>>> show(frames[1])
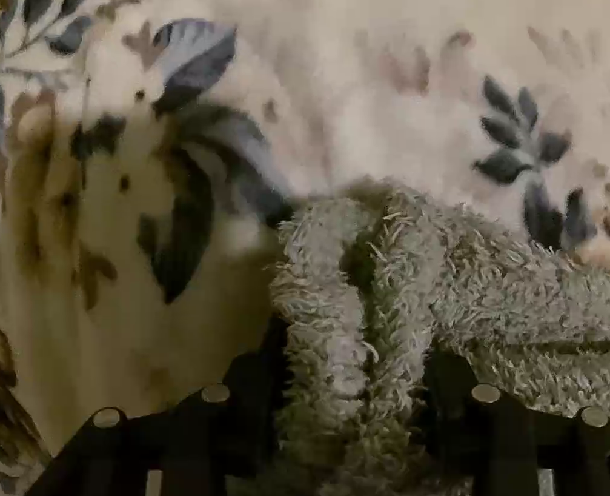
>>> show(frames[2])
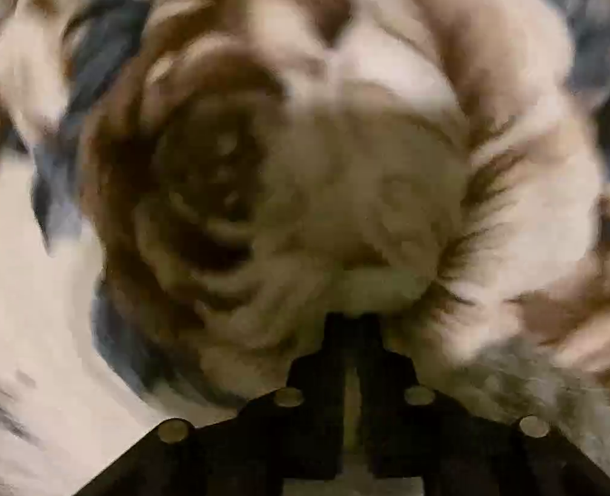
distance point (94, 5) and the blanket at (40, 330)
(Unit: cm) 14.3 cm.
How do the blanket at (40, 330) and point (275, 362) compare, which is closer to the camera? Point (275, 362).
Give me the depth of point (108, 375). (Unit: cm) 14.5 cm.
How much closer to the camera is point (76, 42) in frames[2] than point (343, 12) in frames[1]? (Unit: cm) 4.3 cm.
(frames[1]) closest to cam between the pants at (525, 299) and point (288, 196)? The pants at (525, 299).
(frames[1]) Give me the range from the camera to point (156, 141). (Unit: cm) 14.2 cm.
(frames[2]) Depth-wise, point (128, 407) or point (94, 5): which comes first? Point (94, 5).
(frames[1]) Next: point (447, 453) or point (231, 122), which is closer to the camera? Point (447, 453).
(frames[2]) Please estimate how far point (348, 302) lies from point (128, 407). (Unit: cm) 12.5 cm.
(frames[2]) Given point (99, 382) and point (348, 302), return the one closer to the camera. Point (348, 302).
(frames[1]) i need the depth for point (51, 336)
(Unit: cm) 14.3 cm.
